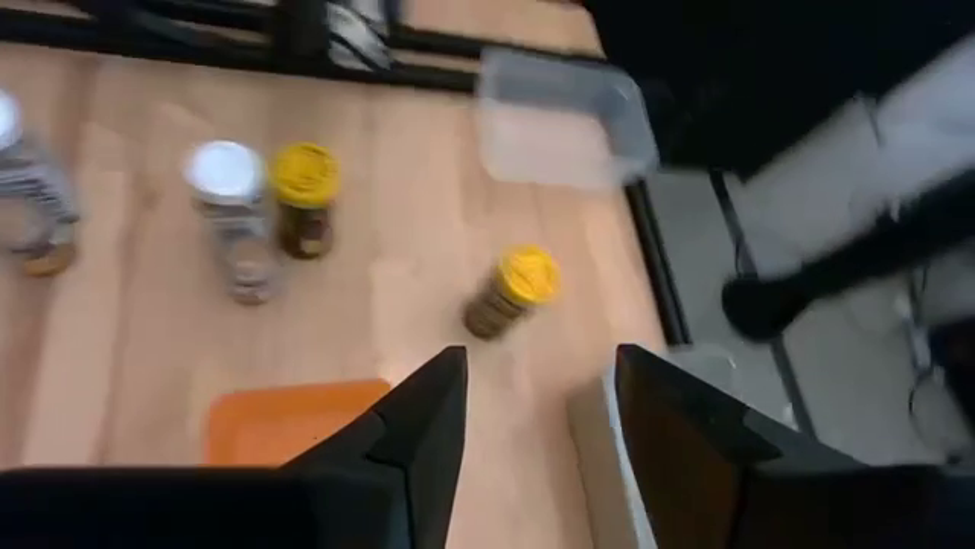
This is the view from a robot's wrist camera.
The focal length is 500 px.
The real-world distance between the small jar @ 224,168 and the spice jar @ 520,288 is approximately 8.7 inches.
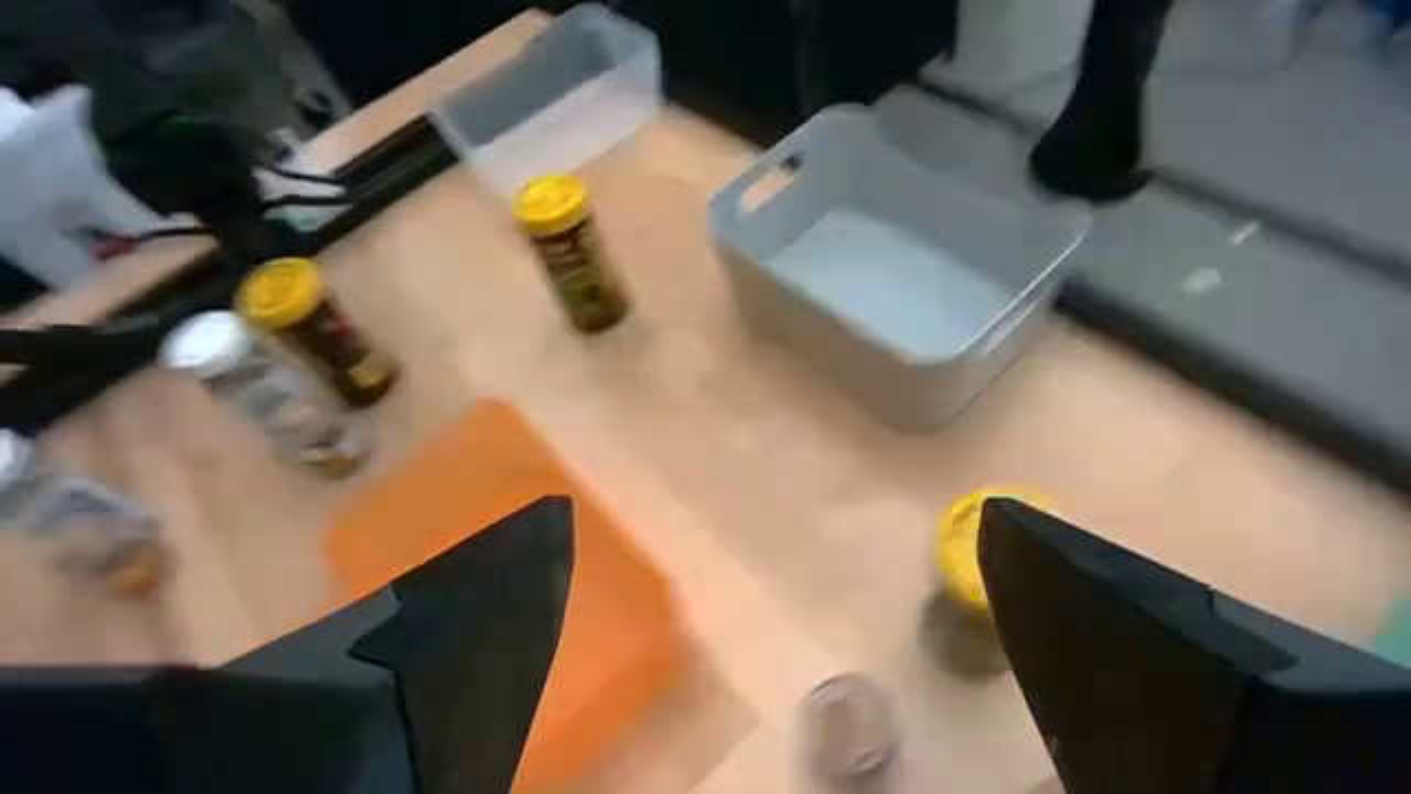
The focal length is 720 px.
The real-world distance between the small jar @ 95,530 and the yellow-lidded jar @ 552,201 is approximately 13.6 inches.
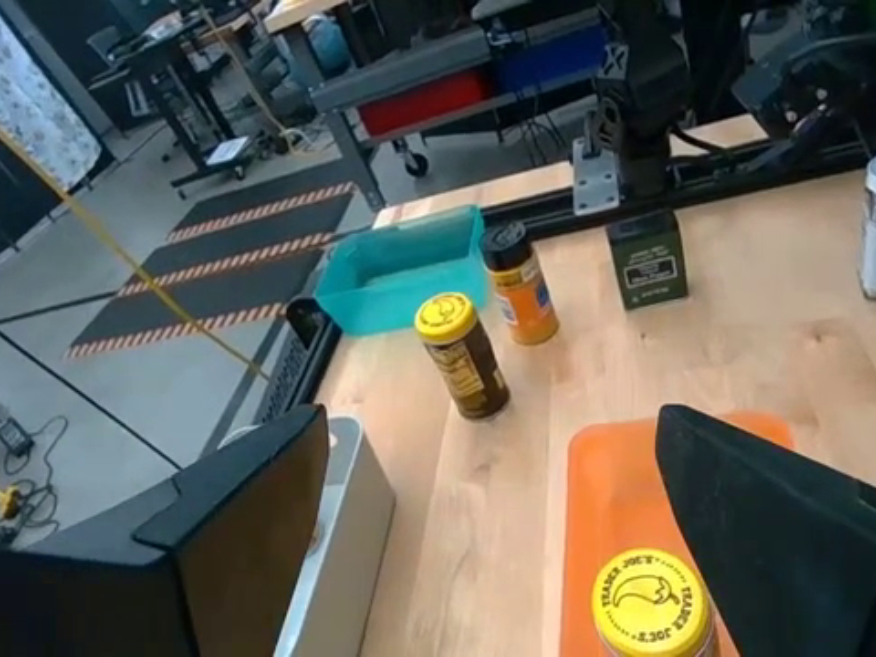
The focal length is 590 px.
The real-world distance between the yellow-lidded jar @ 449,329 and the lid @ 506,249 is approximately 3.8 inches.
